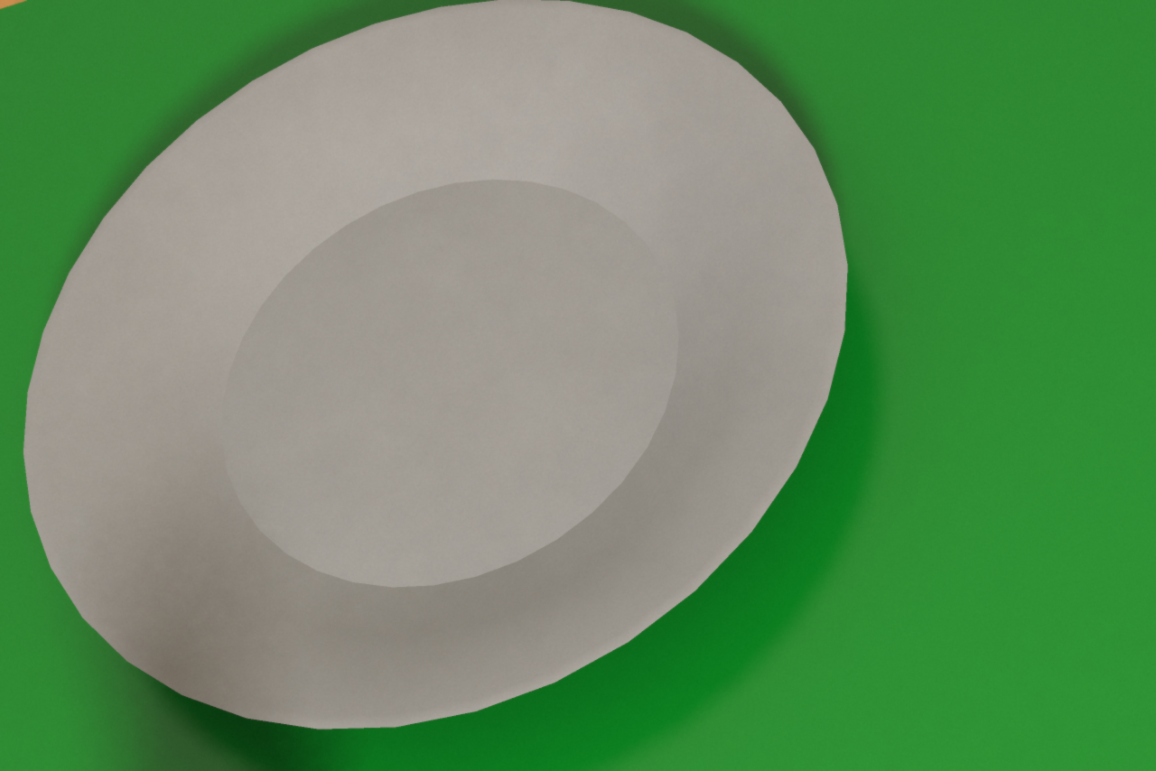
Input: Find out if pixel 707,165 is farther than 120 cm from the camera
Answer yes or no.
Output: no
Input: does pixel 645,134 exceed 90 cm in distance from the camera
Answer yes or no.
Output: no
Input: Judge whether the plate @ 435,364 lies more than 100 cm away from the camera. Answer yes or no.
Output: no
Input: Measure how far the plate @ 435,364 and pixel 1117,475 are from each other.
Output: The straight-line distance between the plate @ 435,364 and pixel 1117,475 is 16.7 cm.
